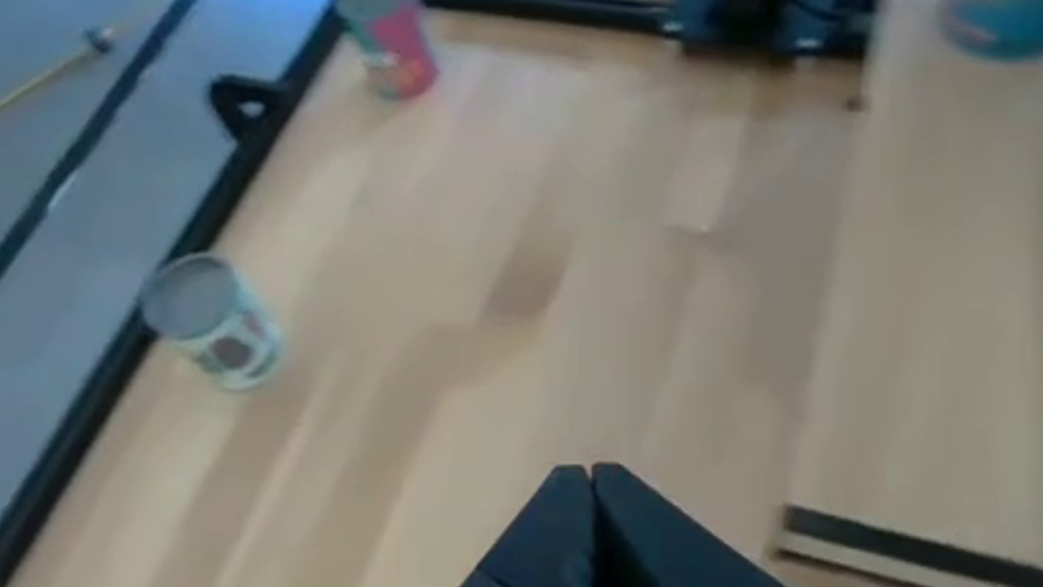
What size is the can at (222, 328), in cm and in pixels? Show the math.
True span ≈ 10.4 cm
Edges: (163, 269), (269, 375)
Apparent span = √((269 − 163)² + (375 − 269)²) = 150 px
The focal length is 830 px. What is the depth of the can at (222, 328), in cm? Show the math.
Distance from the camera = focal length × true span ÷ apparent span = 830 × 10.4 ÷ 150 = 57.5 cm
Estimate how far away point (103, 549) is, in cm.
56.7
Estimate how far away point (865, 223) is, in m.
0.414
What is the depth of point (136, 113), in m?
2.155
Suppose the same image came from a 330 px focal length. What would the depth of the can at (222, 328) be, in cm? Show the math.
Distance from the camera = focal length × true span ÷ apparent span = 330 × 10.4 ÷ 150 = 22.9 cm
